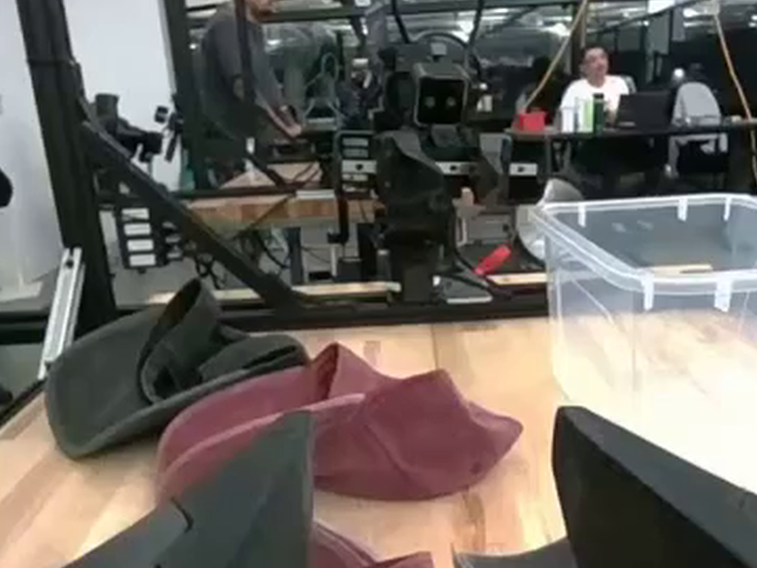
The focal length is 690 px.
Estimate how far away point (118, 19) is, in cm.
346.3
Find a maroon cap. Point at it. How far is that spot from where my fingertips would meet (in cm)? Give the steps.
Where the fingertips would meet: pixel (451, 448), depth ≈ 10.9 cm
Maroon cap: pixel (411, 444), depth ≈ 43.7 cm
Forward = object depth − fingertip depth = 43.7 − 10.9 = 32.8 cm
Right of the fingertips ≈ 0.6 cm
Down from the fingertips ≈ 5.4 cm
Total distance = √(forward² + right² + down²) = √(32.8² + 0.6² + 5.4²) = 33.2 cm
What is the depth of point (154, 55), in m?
3.49
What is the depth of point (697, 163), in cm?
465.2
